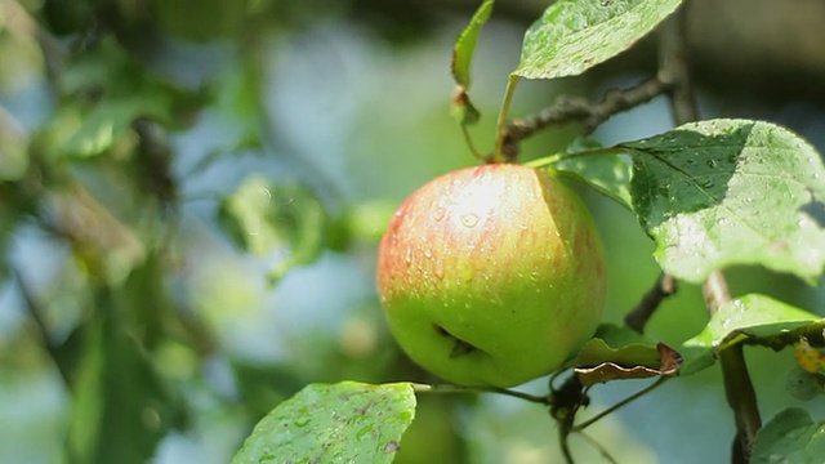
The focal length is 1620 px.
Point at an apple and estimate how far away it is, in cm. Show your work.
Position in the image: (493, 275)
Edges: (382, 298), (601, 251)
Size in the image = √((601 - 382)² + (298 - 251)²) = 224 px
True size ≈ 6.8 cm
Depth = focal length × true size / size in the image = 1620 × 6.8 / 224 = 49.2 cm
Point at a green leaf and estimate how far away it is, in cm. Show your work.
Position in the image: (750, 329)
Edges: (681, 351), (817, 316)
Size in the image = √((817 - 681)² + (351 - 316)²) = 140 px
True size ≈ 4.3 cm
Depth = focal length × true size / size in the image = 1620 × 4.3 / 140 = 49.8 cm
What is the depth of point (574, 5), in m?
0.48
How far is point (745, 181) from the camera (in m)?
0.46
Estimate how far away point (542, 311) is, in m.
0.48
